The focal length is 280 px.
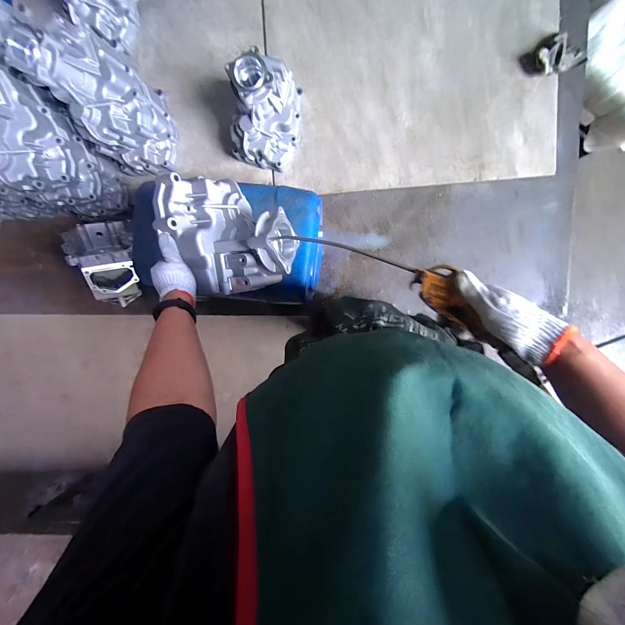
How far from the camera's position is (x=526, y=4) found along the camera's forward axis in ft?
2.123

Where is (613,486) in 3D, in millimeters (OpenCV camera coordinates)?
(174, 100, 162)

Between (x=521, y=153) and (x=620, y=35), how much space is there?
1.046 feet

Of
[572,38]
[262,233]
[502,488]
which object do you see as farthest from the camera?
[572,38]

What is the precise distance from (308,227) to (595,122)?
834 mm

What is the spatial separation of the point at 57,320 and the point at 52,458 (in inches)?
36.09

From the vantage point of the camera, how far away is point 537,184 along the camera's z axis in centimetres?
70.0

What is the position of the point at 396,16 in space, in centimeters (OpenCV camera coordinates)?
(21.4, -75.0, 71.1)

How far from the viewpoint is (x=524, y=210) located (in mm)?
718

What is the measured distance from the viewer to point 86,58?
61.8 centimetres

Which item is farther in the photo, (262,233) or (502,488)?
(262,233)

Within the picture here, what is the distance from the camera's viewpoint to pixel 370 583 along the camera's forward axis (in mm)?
103

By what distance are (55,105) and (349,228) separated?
80.6 centimetres

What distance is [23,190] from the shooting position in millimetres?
665

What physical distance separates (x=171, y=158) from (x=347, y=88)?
54.2 cm

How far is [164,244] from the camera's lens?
0.488 meters

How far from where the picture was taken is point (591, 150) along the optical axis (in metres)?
0.778

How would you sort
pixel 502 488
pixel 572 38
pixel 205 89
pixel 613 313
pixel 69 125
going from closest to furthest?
pixel 502 488 → pixel 572 38 → pixel 69 125 → pixel 205 89 → pixel 613 313

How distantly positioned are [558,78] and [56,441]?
111.10 inches

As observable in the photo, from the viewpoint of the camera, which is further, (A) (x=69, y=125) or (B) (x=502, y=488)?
(A) (x=69, y=125)

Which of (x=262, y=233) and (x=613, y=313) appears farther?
(x=613, y=313)

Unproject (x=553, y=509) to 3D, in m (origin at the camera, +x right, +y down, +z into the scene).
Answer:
(0.123, 0.101, 0.143)

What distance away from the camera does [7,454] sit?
5.619 ft
